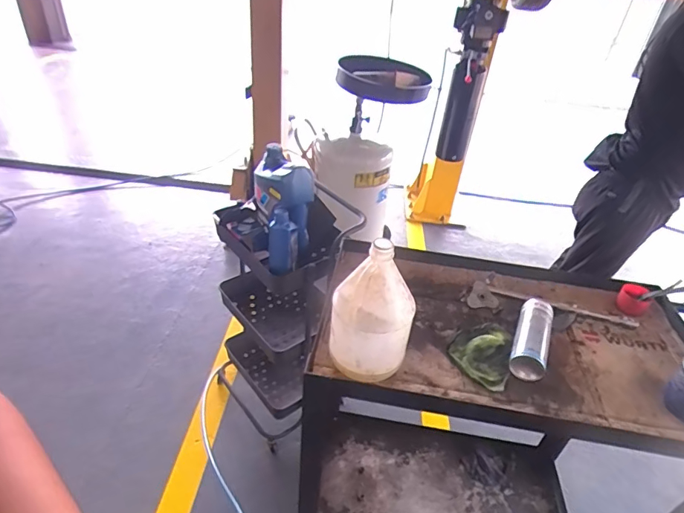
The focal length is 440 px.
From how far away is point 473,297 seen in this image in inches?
40.31

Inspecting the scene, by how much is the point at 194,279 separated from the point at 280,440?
105.7cm

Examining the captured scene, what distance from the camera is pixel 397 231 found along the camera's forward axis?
2.692 m

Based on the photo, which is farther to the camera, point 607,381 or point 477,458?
point 477,458

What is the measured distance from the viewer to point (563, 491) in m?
1.475

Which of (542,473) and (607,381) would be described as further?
(542,473)

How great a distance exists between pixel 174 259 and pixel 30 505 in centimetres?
222.7

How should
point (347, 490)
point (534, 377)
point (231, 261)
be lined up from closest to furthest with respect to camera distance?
point (534, 377), point (347, 490), point (231, 261)

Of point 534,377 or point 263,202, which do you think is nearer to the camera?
point 534,377

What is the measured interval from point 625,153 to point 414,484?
1255 mm

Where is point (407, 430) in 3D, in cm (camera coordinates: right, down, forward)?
(23.4, 61.8, 155.5)

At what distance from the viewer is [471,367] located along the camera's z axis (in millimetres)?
866

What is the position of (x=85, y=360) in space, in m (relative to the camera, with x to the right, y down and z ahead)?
(-1.060, 0.431, 1.803)

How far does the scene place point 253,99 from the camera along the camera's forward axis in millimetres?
2306

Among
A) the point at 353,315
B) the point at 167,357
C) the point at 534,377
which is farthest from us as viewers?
the point at 167,357

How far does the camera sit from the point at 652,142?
4.316 ft

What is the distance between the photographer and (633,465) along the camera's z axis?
149.8 cm

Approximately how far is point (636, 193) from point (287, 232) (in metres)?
1.069

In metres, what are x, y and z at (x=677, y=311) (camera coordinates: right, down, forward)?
(0.800, 0.130, 1.041)

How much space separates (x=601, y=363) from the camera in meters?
0.909

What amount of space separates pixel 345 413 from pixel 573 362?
2.936ft

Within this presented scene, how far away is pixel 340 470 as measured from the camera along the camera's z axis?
1.428m

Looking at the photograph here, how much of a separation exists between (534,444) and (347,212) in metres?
1.034
